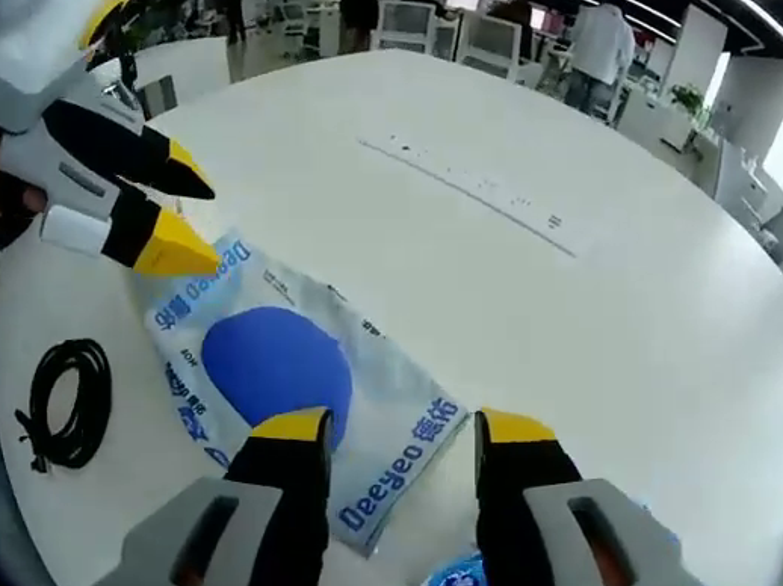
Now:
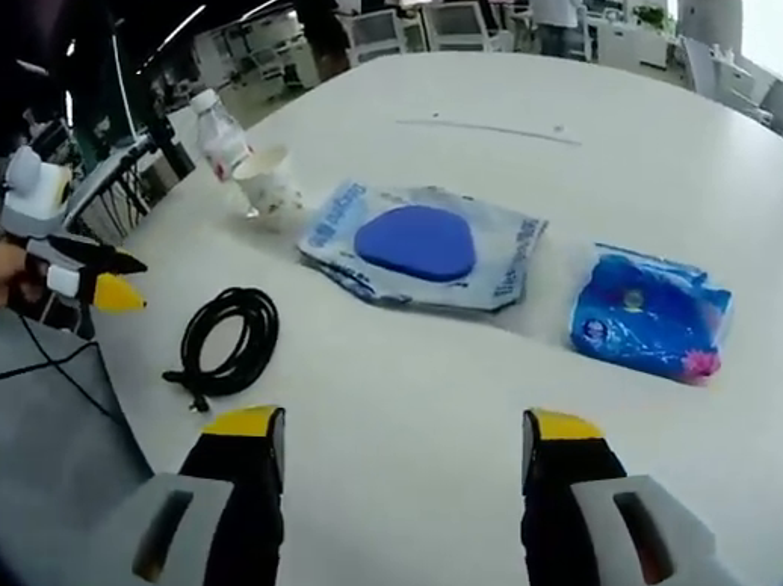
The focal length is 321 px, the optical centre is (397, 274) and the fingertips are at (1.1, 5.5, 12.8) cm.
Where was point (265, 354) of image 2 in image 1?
[94, 440]
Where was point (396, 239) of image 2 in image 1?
[255, 359]
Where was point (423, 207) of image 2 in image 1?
[306, 320]
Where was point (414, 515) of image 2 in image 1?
out of view
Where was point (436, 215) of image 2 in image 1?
[317, 339]
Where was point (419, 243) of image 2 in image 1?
[280, 379]
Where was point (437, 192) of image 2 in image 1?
[335, 301]
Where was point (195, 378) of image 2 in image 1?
[40, 431]
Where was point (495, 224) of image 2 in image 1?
[392, 390]
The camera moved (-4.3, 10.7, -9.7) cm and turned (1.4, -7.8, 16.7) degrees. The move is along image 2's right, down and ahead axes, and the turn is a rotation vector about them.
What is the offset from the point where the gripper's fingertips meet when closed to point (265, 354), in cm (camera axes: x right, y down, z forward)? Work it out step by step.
In image 1: (94, 440)
Lens distortion: too large to triangulate
Estimated depth ≈ 23.2 cm
Right of the camera ≈ -10.5 cm
Down from the camera ≈ 6.3 cm
From the fingertips = (right, down, depth) − fingertips = (-10.5, 6.3, 23.2) − (1.1, 5.5, 12.8) = (-11.6, 0.8, 10.4) cm
Would closing now pinch that exact spot? no
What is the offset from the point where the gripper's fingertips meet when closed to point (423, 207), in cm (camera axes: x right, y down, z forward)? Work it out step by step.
In image 1: (306, 320)
Lens distortion: small
With the camera's turn undone = (306, 320) rotated by (-1.4, 7.8, -16.7) degrees = (368, 344)
Disparity in y = 344 − 207 = 137 px
Pixels from centre = 344 − 274 = 70 px
Depth = (focal length × move down − pixels from centre × move ahead) ÷ disparity = (321 × 10.7 − 70 × (-9.7)) ÷ 137 = (3434.7 − (-679)) ÷ 137 = 4113.7 ÷ 137 = 30.0 cm
Right of the camera = (x − centre x) × depth ÷ focal length = (423 − 397) × 30.0 ÷ 321 = 2.4 cm
Down from the camera = (y − centre y) × depth ÷ focal length = (207 − 274) × 30.0 ÷ 321 = -6.3 cm
From the fingertips = (right, down, depth) − fingertips = (2.4, -6.3, 30.0) − (1.1, 5.5, 12.8) = (1.3, -11.8, 17.2) cm
Would closing now pinch that exact spot? no
